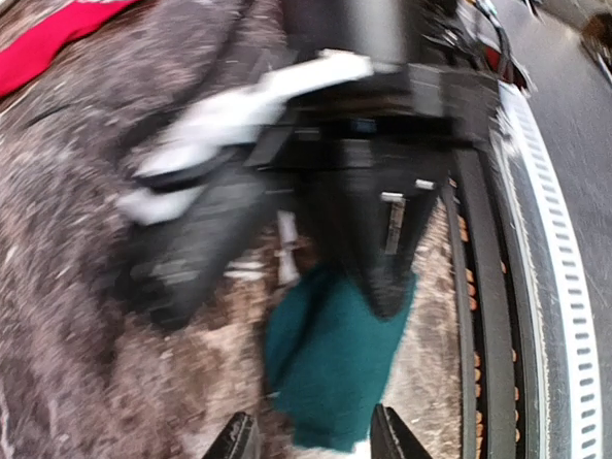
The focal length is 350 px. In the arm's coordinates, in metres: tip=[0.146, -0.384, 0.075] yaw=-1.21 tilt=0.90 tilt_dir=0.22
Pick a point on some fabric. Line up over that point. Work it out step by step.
Fabric: pixel (330, 352)
Where the gripper would land: (292, 417)
Gap right in the picture ≈ 0.014 m
Gap up in the picture ≈ 0.026 m
Picture right, in the arm's axes = (cos(yaw), sin(yaw)) = (cos(-1.21), sin(-1.21)) = (0.353, -0.936)
Picture up, in the arm's axes = (-sin(yaw), cos(yaw)) = (0.936, 0.353)
Move = gap right × picture right + gap up × picture up = 0.014 × (0.353, -0.936) + 0.026 × (0.936, 0.353) = (0.029, -0.004) m
New position = tip + move = (0.146, -0.384) + (0.029, -0.004) = (0.175, -0.388) m
Length of the move = √(0.029² + (-0.004)²) = 0.029 m
Lined up already (within 0.02 m)? 0.029 ≥ 0.02, so no
